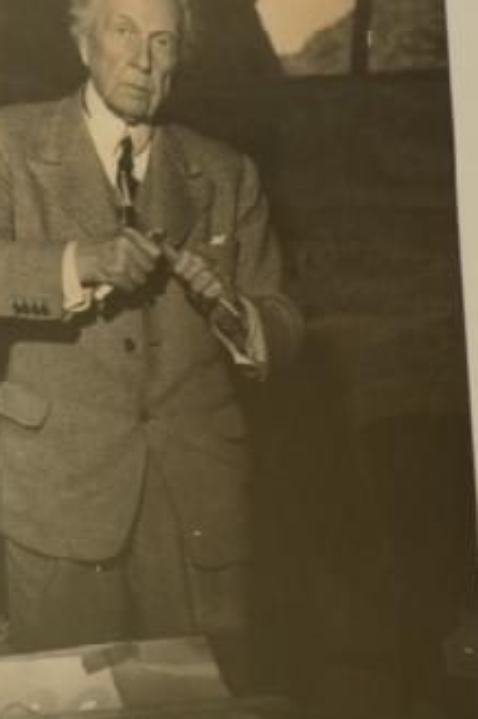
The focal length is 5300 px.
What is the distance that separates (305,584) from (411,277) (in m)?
0.32

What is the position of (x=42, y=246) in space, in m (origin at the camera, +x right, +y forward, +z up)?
(-0.16, 4.20, 0.09)

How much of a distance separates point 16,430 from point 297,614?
261mm

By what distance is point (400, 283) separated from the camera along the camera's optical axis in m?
4.33

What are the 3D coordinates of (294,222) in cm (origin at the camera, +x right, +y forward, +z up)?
(5, 435, 11)

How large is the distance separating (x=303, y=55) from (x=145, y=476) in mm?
472

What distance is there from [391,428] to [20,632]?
0.42 meters

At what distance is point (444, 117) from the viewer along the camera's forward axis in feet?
14.5

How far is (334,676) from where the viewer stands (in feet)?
13.4

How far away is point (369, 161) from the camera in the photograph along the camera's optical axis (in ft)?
14.4

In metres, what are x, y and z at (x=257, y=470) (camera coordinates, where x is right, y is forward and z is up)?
(0.01, 4.20, -0.09)

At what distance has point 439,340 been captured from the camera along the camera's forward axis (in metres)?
4.30

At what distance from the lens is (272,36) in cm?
443

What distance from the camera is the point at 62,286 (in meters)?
4.19

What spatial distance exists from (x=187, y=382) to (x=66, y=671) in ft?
1.09

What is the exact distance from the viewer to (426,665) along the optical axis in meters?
4.12

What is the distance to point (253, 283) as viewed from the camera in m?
4.29

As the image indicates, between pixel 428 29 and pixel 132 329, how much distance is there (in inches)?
16.8
